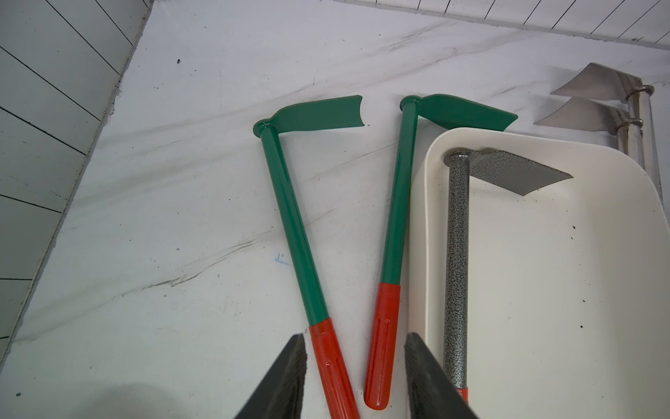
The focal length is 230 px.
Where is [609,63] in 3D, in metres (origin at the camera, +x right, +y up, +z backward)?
(0.455, 0.239, -0.405)

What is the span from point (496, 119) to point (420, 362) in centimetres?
30.3

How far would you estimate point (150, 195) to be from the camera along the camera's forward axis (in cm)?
27.4

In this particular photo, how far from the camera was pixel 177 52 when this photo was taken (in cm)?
33.3

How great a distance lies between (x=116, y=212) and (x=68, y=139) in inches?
5.04

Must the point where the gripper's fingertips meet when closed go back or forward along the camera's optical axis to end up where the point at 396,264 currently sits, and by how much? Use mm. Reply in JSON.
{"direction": "forward", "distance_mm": 161}

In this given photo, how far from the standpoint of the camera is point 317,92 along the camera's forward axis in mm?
334

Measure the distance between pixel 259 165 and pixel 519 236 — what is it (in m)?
0.338

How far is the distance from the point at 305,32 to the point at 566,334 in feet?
1.680

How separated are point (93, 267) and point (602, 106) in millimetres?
655

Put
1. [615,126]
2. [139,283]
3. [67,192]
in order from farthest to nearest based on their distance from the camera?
[615,126] → [67,192] → [139,283]

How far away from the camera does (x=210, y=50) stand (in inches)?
13.33

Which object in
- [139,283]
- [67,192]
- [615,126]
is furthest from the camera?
[615,126]

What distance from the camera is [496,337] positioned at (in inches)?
10.30

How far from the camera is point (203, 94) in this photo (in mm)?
317

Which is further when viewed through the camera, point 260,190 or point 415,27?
point 415,27

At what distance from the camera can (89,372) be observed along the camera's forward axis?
224 mm

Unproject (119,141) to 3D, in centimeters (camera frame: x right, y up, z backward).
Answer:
(-27.8, 7.9, -28.9)

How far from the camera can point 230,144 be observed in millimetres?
300

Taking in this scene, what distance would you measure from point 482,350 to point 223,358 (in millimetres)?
273

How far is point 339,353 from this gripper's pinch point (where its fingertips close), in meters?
0.160

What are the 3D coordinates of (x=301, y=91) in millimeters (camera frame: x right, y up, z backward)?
(-62, 157, -332)

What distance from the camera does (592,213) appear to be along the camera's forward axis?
0.309 m

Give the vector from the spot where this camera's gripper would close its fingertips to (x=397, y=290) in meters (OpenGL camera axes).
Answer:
(0.056, -0.029, -0.155)

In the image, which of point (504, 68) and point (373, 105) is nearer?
point (373, 105)

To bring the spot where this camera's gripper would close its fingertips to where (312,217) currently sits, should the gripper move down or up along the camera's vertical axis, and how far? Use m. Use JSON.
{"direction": "up", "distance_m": 0.043}
